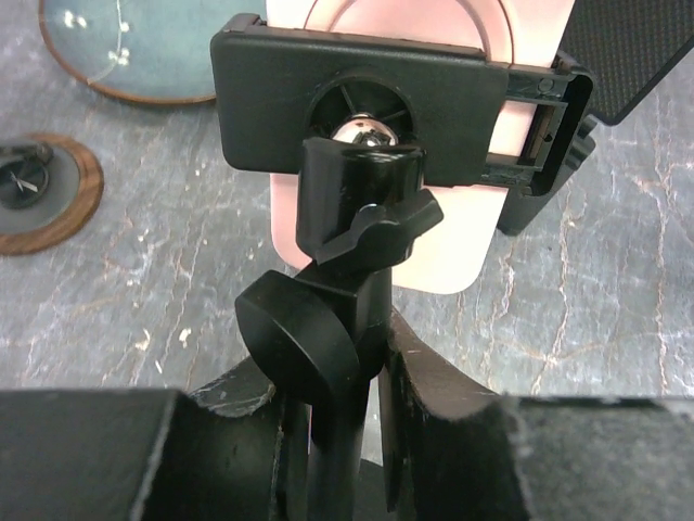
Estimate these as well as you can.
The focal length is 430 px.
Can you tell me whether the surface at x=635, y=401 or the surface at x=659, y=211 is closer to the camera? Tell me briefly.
It's the surface at x=635, y=401.

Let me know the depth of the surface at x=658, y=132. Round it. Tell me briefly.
The camera is 35 centimeters from the surface at x=658, y=132.

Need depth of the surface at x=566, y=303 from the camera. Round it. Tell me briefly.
About 28 centimeters.

